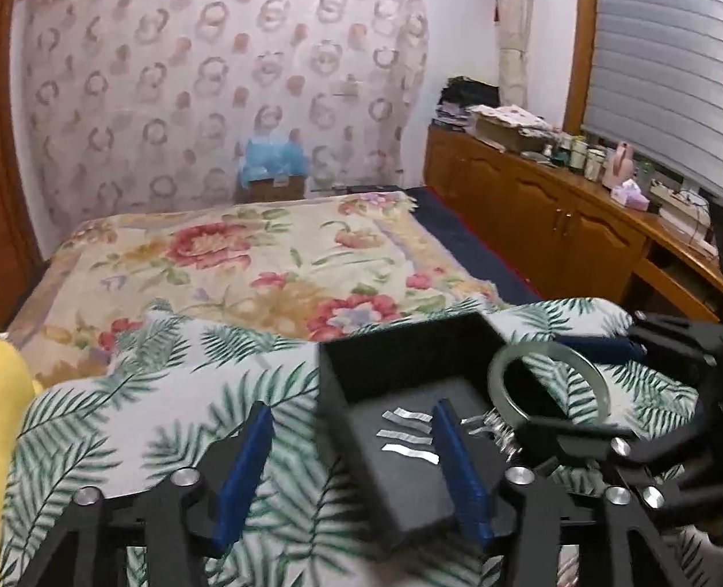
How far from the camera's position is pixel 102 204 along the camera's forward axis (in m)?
1.55

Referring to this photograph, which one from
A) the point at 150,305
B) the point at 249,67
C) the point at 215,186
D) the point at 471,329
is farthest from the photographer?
the point at 215,186

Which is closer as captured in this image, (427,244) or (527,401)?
(527,401)

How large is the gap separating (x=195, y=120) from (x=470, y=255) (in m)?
1.53

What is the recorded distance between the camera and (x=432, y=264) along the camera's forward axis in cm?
100.6

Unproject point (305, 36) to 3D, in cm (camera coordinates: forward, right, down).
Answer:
(152.7, -29.1, -139.9)

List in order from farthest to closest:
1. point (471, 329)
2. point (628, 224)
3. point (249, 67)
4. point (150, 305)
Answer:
point (249, 67) > point (628, 224) > point (150, 305) > point (471, 329)

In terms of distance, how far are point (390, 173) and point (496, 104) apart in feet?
2.64

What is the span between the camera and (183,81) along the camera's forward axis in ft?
4.66

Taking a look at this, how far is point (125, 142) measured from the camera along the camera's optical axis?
144.6cm

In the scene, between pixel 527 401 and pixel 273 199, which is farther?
pixel 273 199

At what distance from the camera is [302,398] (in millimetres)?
247

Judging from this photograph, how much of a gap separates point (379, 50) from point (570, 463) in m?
2.13

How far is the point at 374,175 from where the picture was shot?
82.29 inches

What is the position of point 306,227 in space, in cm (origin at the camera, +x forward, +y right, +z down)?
(113.9, -17.9, -21.7)

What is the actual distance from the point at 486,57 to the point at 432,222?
60.46 inches

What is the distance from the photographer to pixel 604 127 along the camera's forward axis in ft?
4.54

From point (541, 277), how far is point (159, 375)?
1.57 meters

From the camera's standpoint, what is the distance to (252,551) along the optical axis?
152 millimetres

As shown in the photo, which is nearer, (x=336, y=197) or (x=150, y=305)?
(x=150, y=305)

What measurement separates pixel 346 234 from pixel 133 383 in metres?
0.94

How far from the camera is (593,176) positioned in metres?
1.36

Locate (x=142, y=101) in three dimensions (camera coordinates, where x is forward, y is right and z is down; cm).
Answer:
(137.8, -111.3, -102.4)
